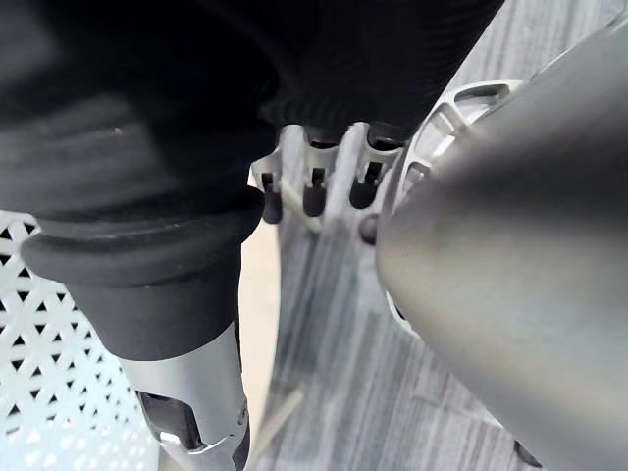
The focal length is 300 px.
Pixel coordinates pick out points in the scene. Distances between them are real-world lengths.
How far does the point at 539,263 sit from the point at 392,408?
0.609m

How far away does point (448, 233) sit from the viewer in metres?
0.109

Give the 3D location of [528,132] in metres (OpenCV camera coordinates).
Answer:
(0.074, -0.038, 0.098)

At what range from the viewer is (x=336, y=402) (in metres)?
0.621

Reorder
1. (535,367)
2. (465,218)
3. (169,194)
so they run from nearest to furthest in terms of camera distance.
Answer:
1. (169,194)
2. (535,367)
3. (465,218)

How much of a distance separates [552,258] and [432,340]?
4.8 centimetres

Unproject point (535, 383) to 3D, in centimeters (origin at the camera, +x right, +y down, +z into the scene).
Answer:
(5.4, 3.2, 6.9)

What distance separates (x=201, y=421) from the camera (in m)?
0.082

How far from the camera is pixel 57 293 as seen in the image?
26.6 cm

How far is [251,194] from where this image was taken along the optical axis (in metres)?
0.063

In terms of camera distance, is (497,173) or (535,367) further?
(497,173)

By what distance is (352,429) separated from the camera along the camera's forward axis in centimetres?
61.5

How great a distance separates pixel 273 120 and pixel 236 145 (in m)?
0.016

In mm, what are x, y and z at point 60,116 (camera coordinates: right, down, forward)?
(-32, -17, 38)

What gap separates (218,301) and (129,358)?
0.024 metres

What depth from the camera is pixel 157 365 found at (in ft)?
0.220

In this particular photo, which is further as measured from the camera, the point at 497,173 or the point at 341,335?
the point at 341,335

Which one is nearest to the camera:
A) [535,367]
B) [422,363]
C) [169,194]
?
[169,194]

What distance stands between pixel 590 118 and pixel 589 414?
0.257ft

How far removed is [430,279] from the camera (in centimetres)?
11.2

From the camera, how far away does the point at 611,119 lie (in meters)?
0.094

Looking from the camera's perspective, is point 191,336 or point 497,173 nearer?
point 191,336

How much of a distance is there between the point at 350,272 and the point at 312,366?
0.711 feet
